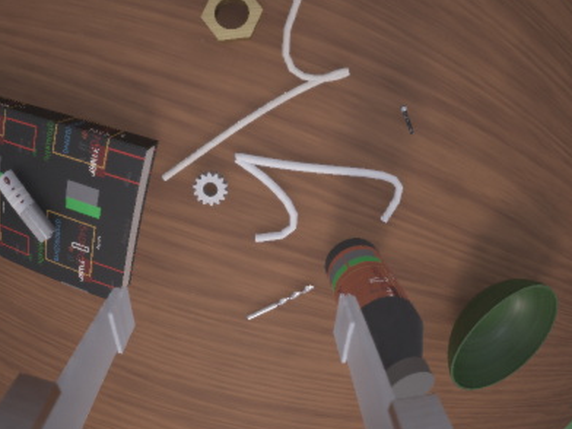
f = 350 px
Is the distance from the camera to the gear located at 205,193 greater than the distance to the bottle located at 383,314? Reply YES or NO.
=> YES
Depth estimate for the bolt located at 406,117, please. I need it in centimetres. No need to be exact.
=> The distance between the lens and the bolt located at 406,117 is 27 cm.
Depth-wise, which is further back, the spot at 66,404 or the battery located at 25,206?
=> In this photo, of the spot at 66,404 and the battery located at 25,206, the more distant one is the battery located at 25,206.
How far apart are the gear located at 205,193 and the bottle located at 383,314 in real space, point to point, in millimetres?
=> From the gear located at 205,193 to the bottle located at 383,314 it is 164 mm.
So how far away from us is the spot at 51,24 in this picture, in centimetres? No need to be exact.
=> The range from the camera to the spot at 51,24 is 21 cm.
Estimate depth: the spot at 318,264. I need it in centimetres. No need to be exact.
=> The camera is separated from the spot at 318,264 by 32 cm.
